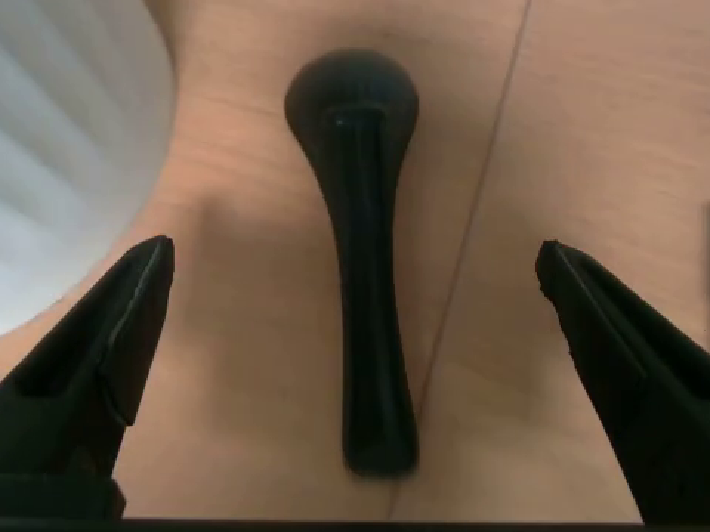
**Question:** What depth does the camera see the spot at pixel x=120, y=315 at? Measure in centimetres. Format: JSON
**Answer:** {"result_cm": 8.8}

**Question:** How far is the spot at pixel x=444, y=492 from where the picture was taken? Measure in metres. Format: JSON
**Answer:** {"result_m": 0.145}

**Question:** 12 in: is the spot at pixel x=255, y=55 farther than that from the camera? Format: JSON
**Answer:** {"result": false}

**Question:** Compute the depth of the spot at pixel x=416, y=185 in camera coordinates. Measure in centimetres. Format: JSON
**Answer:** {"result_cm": 17.5}

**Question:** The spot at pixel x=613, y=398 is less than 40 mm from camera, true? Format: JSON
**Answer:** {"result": false}

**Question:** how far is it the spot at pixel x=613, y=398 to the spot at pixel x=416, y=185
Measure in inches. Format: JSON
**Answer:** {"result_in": 3.9}

